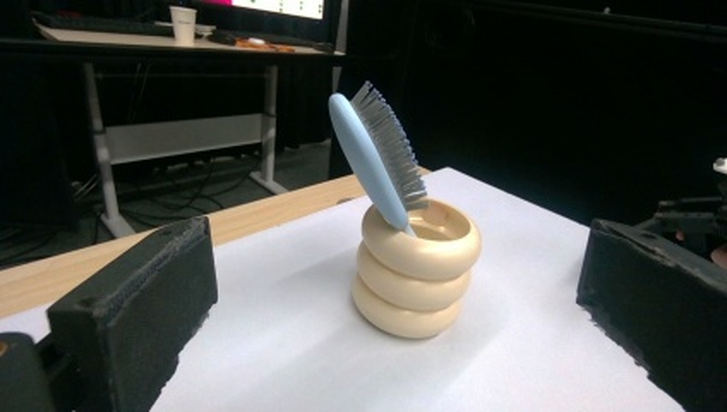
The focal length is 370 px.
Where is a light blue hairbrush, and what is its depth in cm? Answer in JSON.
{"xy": [367, 126], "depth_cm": 24.1}
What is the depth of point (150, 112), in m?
1.53
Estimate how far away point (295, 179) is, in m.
2.11
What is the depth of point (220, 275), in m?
0.36
